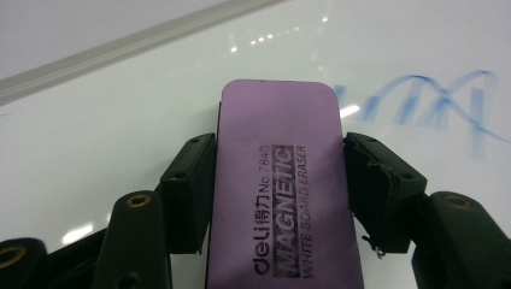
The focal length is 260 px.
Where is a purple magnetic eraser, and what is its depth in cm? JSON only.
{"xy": [282, 241], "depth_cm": 7.7}
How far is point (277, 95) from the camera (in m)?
0.100
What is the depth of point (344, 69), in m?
0.154
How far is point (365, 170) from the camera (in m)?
0.077
